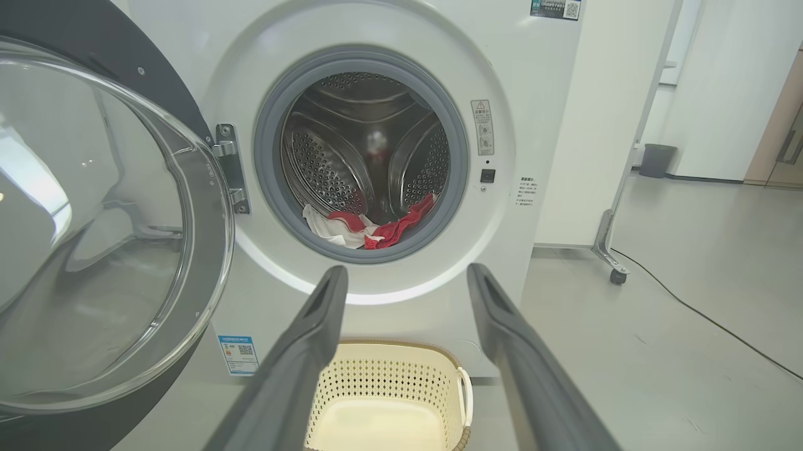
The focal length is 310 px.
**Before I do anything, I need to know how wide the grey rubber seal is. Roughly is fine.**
32cm

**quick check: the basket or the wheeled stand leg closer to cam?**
the basket

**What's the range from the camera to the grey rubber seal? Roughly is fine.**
41cm

